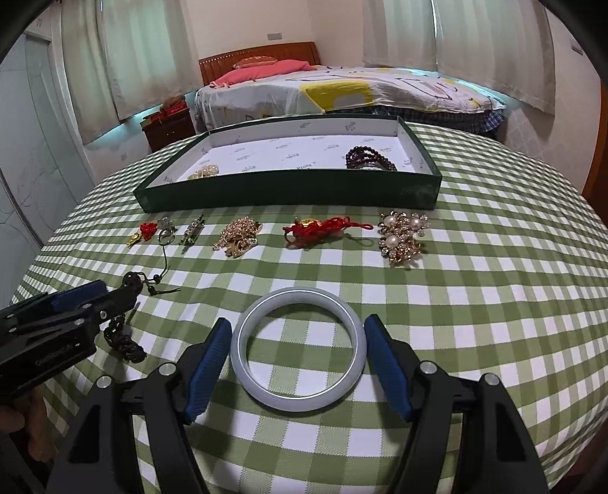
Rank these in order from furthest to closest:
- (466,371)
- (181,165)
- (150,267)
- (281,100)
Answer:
1. (281,100)
2. (181,165)
3. (150,267)
4. (466,371)

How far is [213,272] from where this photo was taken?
0.168 meters

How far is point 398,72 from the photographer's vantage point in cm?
127.6

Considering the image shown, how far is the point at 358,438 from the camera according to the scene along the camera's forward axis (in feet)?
0.258

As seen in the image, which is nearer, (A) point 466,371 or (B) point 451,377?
(B) point 451,377

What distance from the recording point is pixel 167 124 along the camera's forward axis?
5.466 feet

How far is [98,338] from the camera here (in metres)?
0.127

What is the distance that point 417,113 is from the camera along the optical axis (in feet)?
2.237

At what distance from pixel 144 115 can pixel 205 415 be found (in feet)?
8.679

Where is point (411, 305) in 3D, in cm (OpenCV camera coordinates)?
(6.4, 3.4, 12.9)

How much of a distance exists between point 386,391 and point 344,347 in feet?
0.139

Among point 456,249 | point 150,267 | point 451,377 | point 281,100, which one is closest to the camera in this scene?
point 451,377

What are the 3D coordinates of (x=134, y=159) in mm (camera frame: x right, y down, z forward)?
(-1768, -956, 1917)

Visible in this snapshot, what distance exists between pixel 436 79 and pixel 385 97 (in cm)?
88.4

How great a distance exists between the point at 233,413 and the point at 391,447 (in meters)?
0.078

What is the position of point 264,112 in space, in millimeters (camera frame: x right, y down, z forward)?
(-129, -460, 708)

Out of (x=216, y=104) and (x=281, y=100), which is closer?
(x=281, y=100)

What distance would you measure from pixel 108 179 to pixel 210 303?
59.3cm

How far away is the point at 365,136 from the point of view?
33.7cm

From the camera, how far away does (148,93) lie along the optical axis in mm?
1569

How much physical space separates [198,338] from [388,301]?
11.7 cm

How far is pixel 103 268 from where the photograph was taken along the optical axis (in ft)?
0.628

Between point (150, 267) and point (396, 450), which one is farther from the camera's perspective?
point (150, 267)
